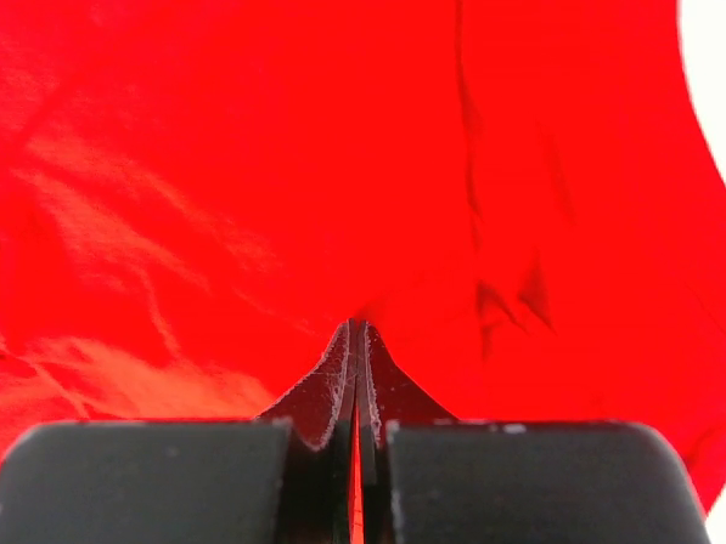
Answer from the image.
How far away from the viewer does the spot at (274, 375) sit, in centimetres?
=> 17 centimetres
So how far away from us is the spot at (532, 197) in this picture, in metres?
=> 0.14 metres
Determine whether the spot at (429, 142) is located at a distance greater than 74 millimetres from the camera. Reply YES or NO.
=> YES
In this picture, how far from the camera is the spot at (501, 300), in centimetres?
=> 15 centimetres
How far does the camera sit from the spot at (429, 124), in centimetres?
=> 14 centimetres
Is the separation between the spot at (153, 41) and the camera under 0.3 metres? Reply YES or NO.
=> YES
